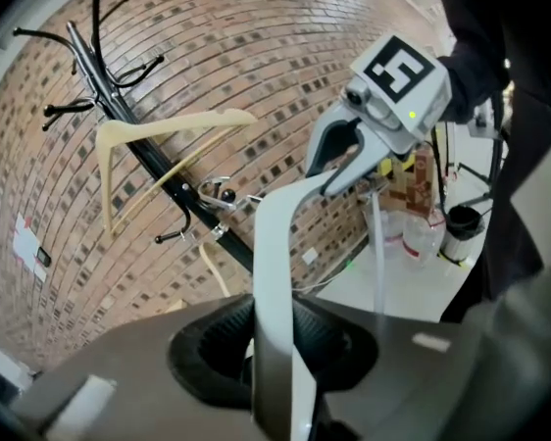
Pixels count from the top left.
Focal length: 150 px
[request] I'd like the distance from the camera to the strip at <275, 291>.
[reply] about 94 mm
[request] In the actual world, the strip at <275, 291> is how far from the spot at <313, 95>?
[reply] about 780 mm
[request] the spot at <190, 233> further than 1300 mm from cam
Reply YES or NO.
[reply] NO
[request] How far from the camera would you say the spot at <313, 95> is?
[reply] about 546 mm
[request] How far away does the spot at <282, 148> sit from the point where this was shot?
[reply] about 580 mm
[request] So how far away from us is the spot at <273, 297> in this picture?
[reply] about 92 mm
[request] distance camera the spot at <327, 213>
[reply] about 810 mm
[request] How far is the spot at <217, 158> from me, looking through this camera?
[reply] about 490 mm
